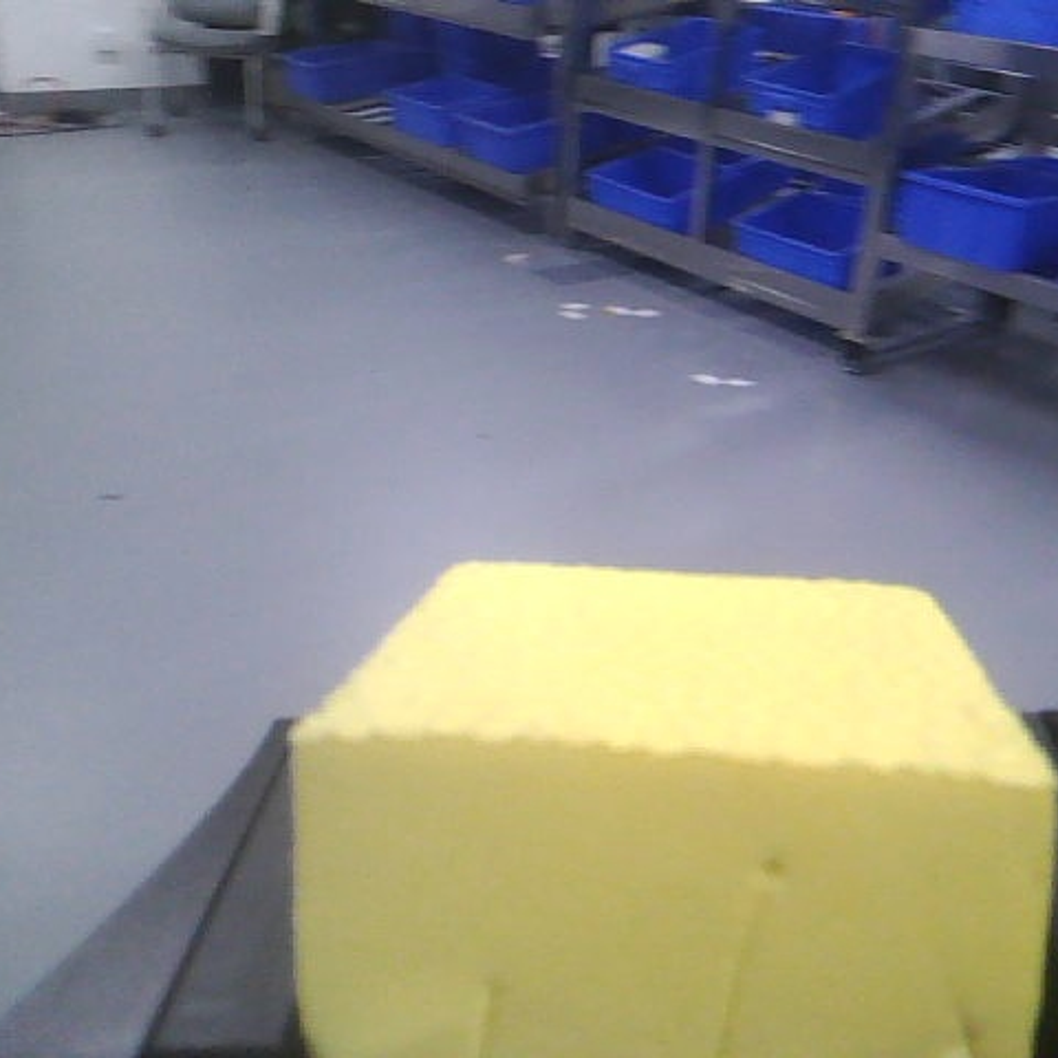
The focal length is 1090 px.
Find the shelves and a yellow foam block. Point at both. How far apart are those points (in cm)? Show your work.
Shelves: at (847, 133), depth ≈ 305.6 cm
Yellow foam block: at (671, 792), depth ≈ 7.7 cm
Difference across the image ≈ 114.6 cm
Depth difference = 305.6 − 7.7 = 297.9 cm
Distance = √(difference across the image² + depth difference²) = √(114.6² + 297.9²) = 319.2 cm
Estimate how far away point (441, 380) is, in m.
2.703
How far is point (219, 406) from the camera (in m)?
2.485
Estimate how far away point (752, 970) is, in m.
0.079
